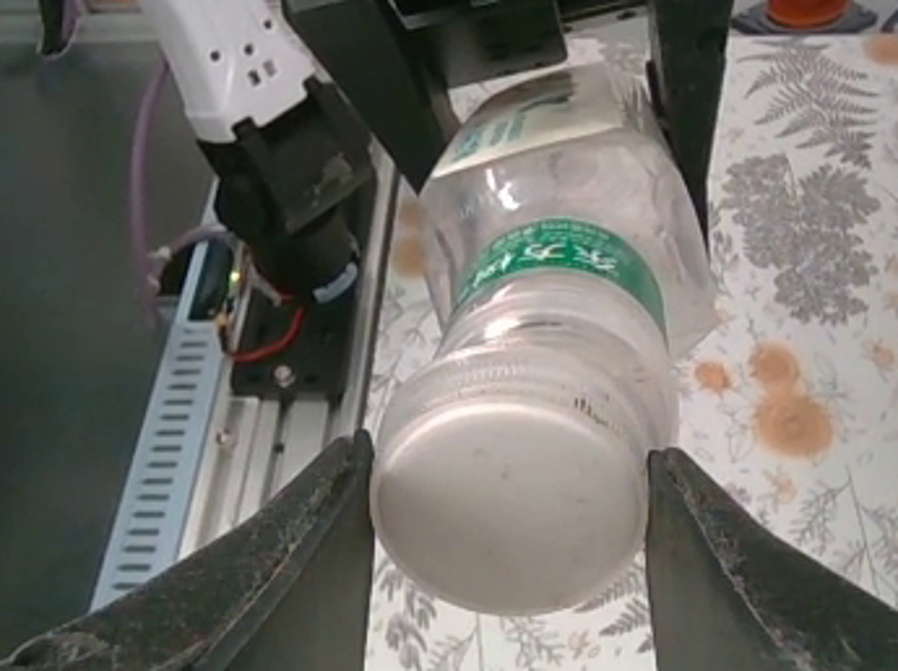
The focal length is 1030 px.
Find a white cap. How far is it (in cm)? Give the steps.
Location: (511, 482)
Opposite edges: (505, 612), (513, 349)
Apparent size = √((513 - 505)² + (612 - 349)²) = 263 px
Physical size ≈ 3.8 cm
Distance = focal length × physical size / apparent size = 1030 × 3.8 / 263 = 14.9 cm
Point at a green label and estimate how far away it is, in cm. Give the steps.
Location: (553, 243)
Opposite edges: (477, 257), (658, 281)
Apparent size = √((658 - 477)² + (281 - 257)²) = 183 px
Physical size ≈ 3.3 cm
Distance = focal length × physical size / apparent size = 1030 × 3.3 / 183 = 18.6 cm
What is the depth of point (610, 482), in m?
0.136
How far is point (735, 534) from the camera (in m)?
0.107
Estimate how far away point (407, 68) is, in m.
0.251
